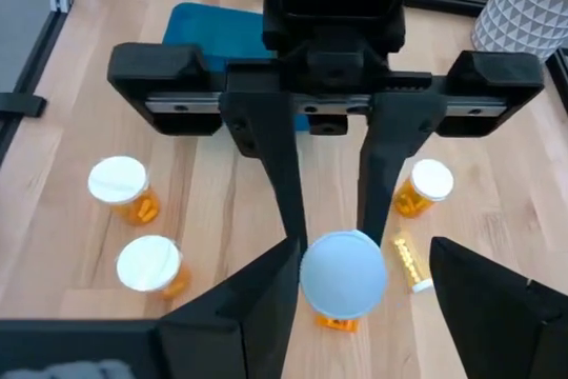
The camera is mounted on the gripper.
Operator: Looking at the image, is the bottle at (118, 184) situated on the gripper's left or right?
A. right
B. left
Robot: B
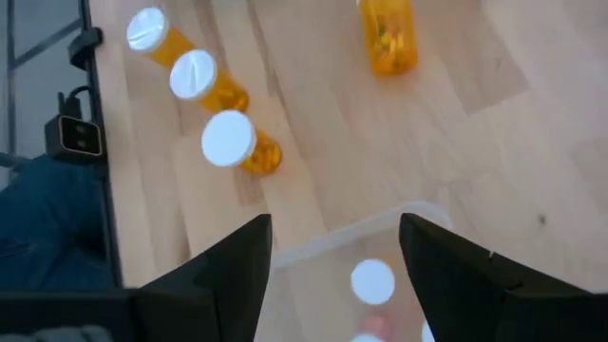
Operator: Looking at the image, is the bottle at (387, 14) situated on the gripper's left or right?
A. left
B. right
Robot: B
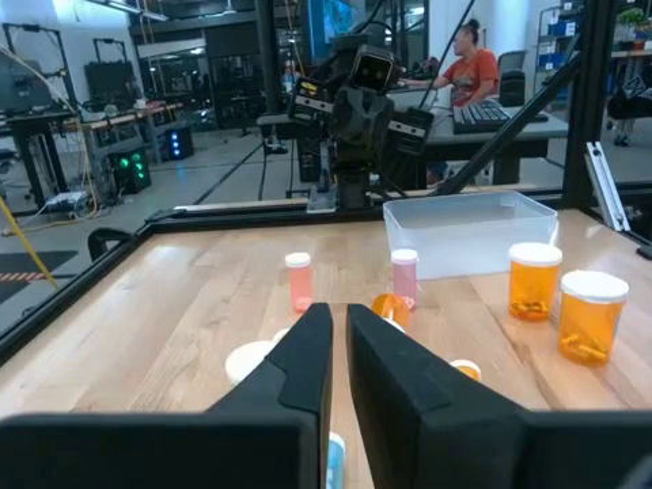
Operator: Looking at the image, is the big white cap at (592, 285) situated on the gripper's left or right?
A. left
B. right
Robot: B
